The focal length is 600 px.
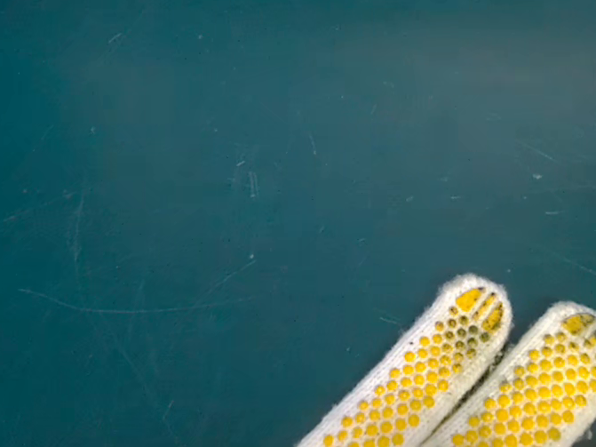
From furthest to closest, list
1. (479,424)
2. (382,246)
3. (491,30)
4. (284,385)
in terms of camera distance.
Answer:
(491,30)
(382,246)
(284,385)
(479,424)

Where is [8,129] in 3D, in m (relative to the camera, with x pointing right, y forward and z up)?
(-0.121, 0.279, 0.038)

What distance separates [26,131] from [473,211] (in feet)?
0.63

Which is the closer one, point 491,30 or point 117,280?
point 117,280

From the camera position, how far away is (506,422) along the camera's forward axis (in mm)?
160

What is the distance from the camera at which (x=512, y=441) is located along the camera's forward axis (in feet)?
0.52

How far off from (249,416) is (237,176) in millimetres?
93

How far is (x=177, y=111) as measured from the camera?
270 mm

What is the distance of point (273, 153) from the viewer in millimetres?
247

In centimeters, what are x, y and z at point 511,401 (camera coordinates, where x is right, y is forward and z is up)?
(6.1, 16.2, -4.7)

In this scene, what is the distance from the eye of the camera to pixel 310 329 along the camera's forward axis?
0.643 feet

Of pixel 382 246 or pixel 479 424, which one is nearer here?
pixel 479 424

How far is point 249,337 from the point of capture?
0.649 ft

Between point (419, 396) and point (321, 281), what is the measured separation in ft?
0.18

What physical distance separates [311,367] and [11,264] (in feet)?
0.39

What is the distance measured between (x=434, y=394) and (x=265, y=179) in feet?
0.35

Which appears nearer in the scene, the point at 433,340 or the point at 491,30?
the point at 433,340

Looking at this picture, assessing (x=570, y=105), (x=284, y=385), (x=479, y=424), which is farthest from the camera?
(x=570, y=105)

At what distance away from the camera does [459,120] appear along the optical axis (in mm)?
244

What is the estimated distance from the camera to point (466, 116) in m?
0.24

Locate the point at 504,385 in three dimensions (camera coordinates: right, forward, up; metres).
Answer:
(0.060, 0.166, -0.044)

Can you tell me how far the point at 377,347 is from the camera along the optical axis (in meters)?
0.19

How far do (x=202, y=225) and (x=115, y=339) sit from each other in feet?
0.16
